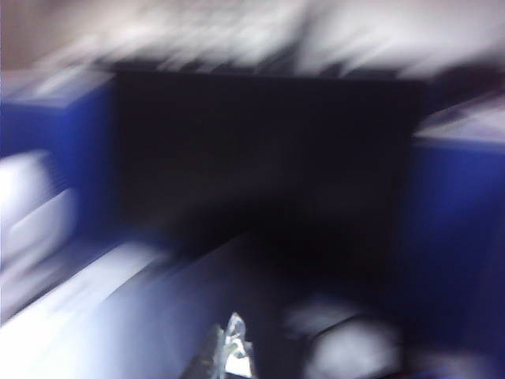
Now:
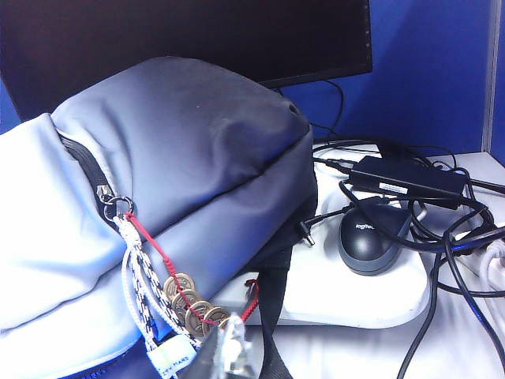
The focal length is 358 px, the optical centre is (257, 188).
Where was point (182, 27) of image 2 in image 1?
[262, 211]
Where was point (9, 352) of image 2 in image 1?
out of view
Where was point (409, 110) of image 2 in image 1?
[438, 301]
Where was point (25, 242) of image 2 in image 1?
out of view
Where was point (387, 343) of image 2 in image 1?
out of view
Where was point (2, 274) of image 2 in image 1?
out of view
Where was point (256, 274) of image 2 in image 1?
out of view
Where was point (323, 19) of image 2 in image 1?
[379, 246]
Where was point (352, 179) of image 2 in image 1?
out of view
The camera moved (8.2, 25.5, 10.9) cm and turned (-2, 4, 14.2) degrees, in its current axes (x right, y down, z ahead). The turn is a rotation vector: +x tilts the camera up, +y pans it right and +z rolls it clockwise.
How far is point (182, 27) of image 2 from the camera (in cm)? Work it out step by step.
In image 1: (262, 211)
Lens distortion: small
Without the rotation = (262, 211) rotated by (2, -4, -14.2) degrees = (241, 200)
Disparity in y = 200 − 27 = 173 px
Pixels from centre = 200 − 188 = 12 px
Depth = (focal length × move down − pixels from centre × move ahead) / disparity = (358 × 25.5 − 12 × 10.9) / 173 = (9129 − 130.8) / 173 = 8998.2 / 173 = 52.0 cm
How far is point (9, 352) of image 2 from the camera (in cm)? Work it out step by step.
In image 1: out of view, so can't triangulate
Depth ≈ 26.2 cm
